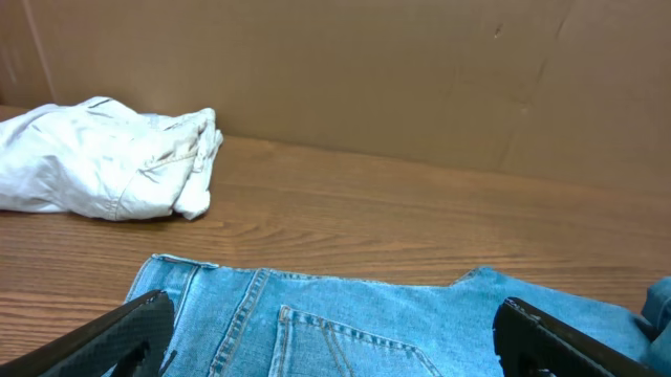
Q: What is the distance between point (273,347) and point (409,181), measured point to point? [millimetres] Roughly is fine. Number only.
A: 373
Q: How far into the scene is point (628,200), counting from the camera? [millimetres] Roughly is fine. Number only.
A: 638
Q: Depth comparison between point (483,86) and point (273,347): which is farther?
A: point (483,86)
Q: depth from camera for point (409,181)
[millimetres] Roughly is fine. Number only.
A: 559
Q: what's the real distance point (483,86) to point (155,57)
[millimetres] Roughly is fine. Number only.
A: 536
